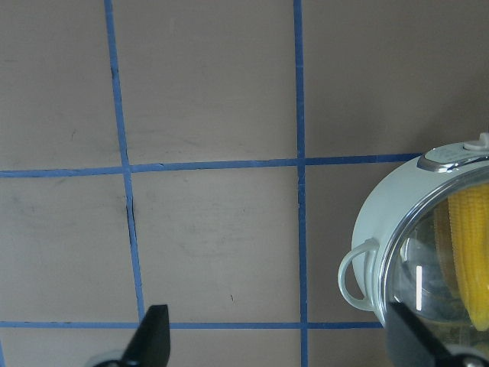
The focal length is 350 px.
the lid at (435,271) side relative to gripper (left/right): Right
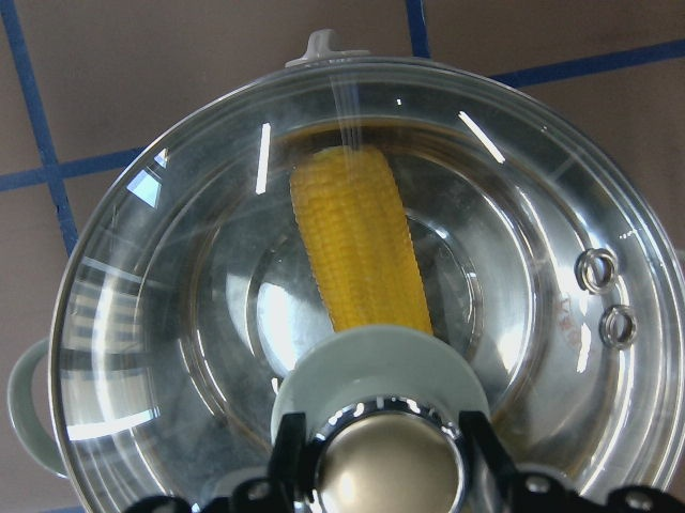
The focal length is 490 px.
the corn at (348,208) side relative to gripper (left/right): Left
